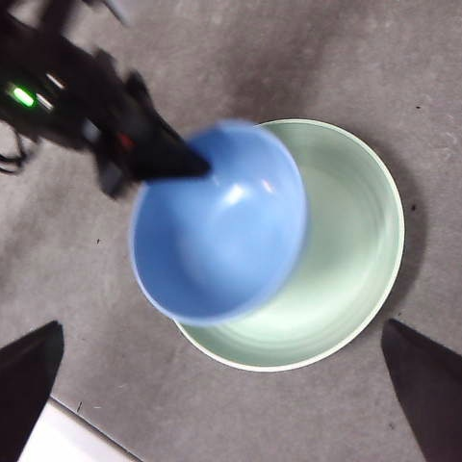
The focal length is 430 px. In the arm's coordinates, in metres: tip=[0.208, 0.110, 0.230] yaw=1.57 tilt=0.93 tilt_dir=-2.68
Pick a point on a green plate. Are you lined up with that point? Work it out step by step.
Green plate: pixel (337, 289)
Going straight down, the gripper lands at: (380, 390)
Gap right in the picture ≈ -0.018 m
Gap up in the picture ≈ 0.069 m
Picture right, in the arm's axes = (cos(yaw), sin(yaw)) = (cos(1.57), sin(1.57)) = (0.001, 1.000)
Picture up, in the arm's axes = (-sin(yaw), cos(yaw)) = (-1.000, 0.001)
Move = gap right × picture right + gap up × picture up = -0.018 × (0.001, 1.000) + 0.069 × (-1.000, 0.001) = (-0.069, -0.018) m
New position = tip + move = (0.208, 0.110) + (-0.069, -0.018) = (0.139, 0.092) m
Length of the move = √((-0.069)² + (-0.018)²) = 0.071 m
Lined up (within 0.02 m)? 0.071 ≥ 0.02, so no
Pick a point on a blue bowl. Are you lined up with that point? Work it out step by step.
Blue bowl: pixel (218, 238)
Going straight down, the gripper lands at: (380, 390)
Gap right in the picture ≈ -0.100 m
Gap up in the picture ≈ 0.114 m
Picture right, in the arm's axes = (cos(yaw), sin(yaw)) = (cos(1.57), sin(1.57)) = (0.001, 1.000)
Picture up, in the arm's axes = (-sin(yaw), cos(yaw)) = (-1.000, 0.001)
Move = gap right × picture right + gap up × picture up = -0.100 × (0.001, 1.000) + 0.114 × (-1.000, 0.001) = (-0.114, -0.100) m
New position = tip + move = (0.208, 0.110) + (-0.114, -0.100) = (0.094, 0.010) m
Length of the move = √((-0.114)² + (-0.100)²) = 0.152 m
Lined up (within 0.02 m)? 0.152 ≥ 0.02, so no
